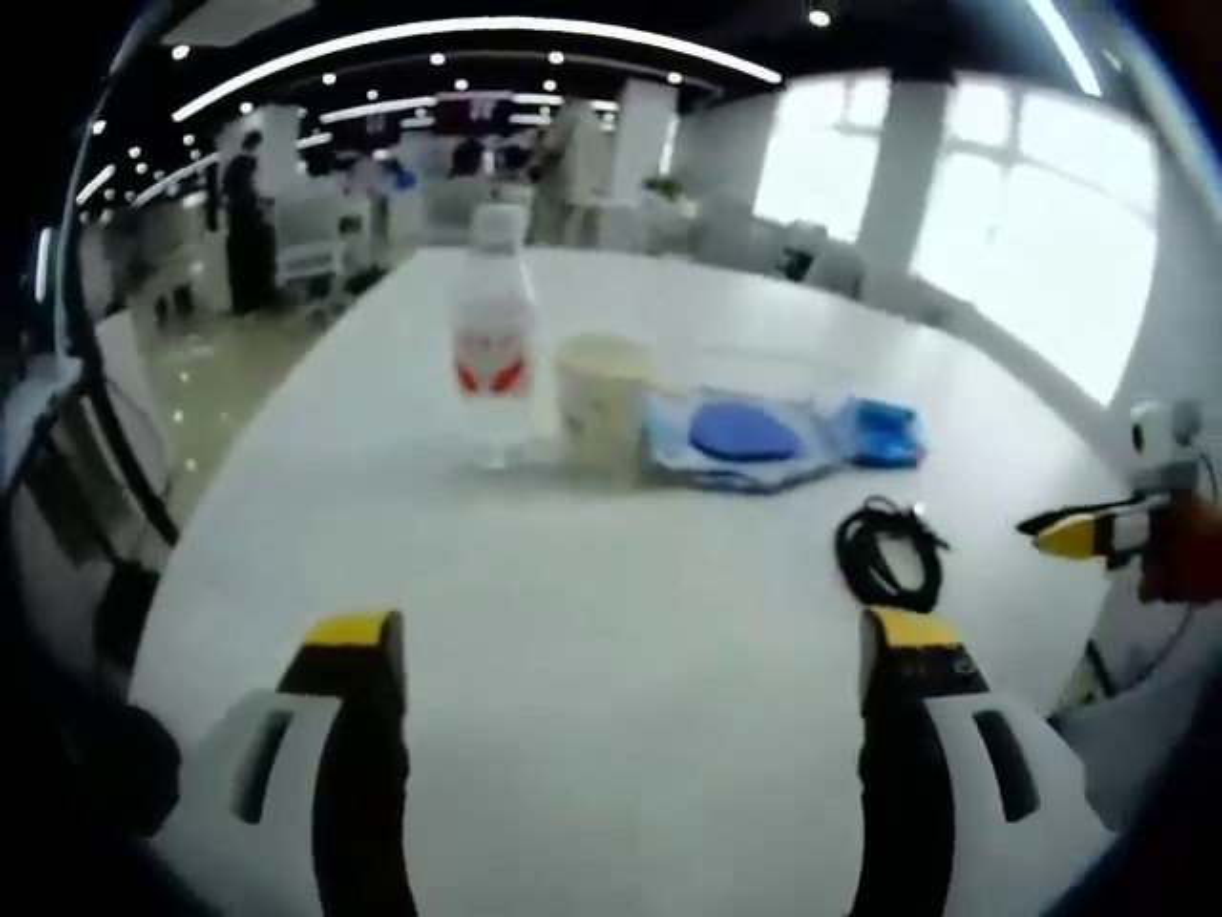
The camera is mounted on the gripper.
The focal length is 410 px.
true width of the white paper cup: 52 mm.
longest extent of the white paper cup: 95 mm.
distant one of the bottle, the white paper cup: The white paper cup.
